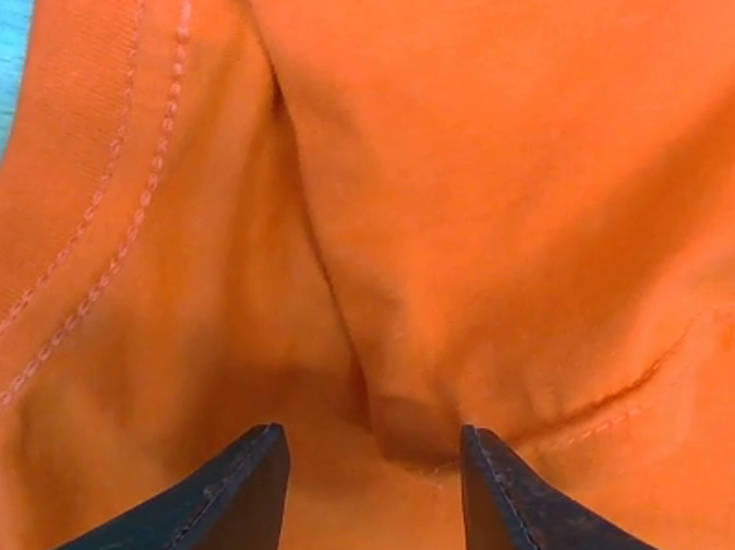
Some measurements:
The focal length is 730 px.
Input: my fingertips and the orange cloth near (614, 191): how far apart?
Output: 0.073 metres.
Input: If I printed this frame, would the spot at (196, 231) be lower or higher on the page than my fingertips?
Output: Higher.
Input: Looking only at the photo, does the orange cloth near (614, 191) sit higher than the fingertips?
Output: Yes.
